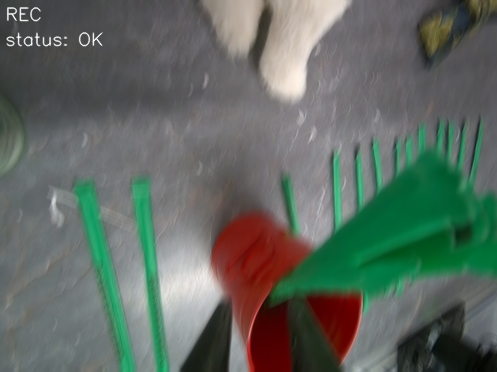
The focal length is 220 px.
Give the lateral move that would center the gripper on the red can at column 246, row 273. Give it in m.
Should be 0.009 m to the left.
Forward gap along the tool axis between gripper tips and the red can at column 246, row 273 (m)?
Looks like 0.049 m.
